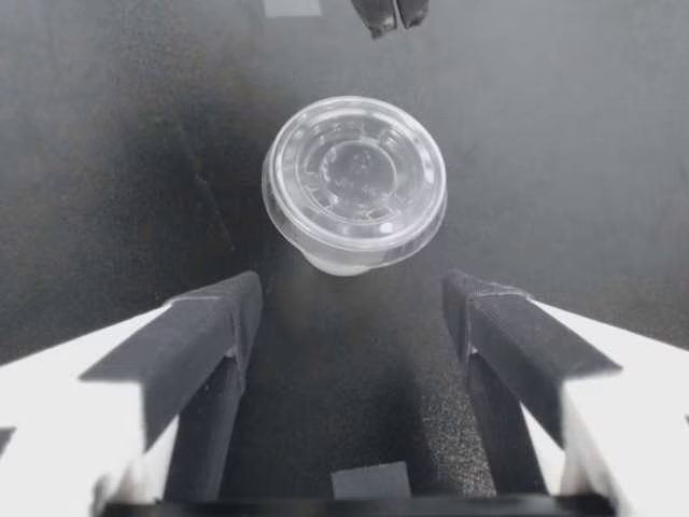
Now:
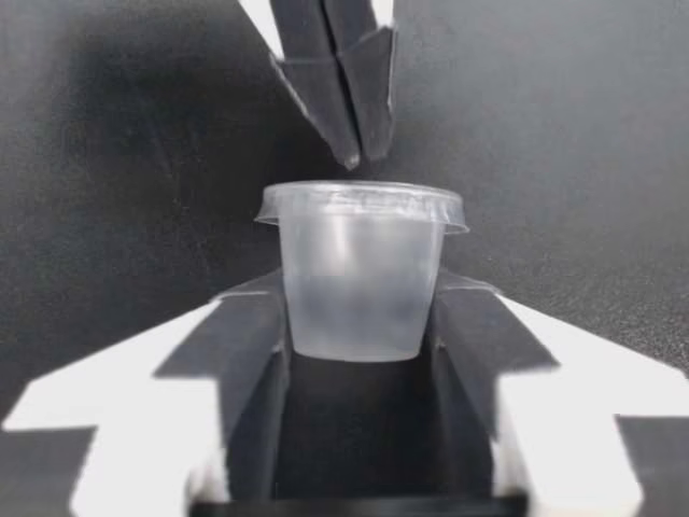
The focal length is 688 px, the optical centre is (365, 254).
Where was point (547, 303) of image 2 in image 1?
[513, 274]
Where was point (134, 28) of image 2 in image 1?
[166, 56]
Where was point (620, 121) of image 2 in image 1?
[570, 131]
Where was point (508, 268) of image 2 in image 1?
[480, 246]
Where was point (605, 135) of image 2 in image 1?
[558, 142]
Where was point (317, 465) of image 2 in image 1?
[321, 401]
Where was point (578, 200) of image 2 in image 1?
[537, 194]
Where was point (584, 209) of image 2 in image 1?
[542, 200]
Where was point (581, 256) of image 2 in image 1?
[541, 238]
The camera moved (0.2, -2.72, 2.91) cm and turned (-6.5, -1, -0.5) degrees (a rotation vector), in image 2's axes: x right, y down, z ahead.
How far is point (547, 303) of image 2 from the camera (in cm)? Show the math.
In image 1: (513, 274)
Lens distortion: small
Corrected for the turn = (513, 274) rotated by (6.5, 1, 0.5) degrees = (526, 197)
Disparity in y = 197 - 303 = -106 px
Pixels from centre = 197 - 254 = -57 px
Depth = (focal length * move down - pixels from centre * move ahead) / disparity = (688 * (-2.72) - (-57) * 2.91) / (-106) = (-1871.36 - (-165.87)) / (-106) = -1705.49 / (-106) = 16.1 cm
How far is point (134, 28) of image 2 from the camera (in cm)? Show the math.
In image 1: (166, 56)
Lens distortion: small
Corrected for the turn = (166, 56) rotated by (6.5, 1, 0.5) degrees = (173, -32)
Disparity in y = -32 - 28 = -60 px
Pixels from centre = -32 - 254 = -286 px
Depth = (focal length * move down - pixels from centre * move ahead) / disparity = (688 * (-2.72) - (-286) * 2.91) / (-60) = (-1871.36 - (-832.26)) / (-60) = -1039.1 / (-60) = 17.3 cm
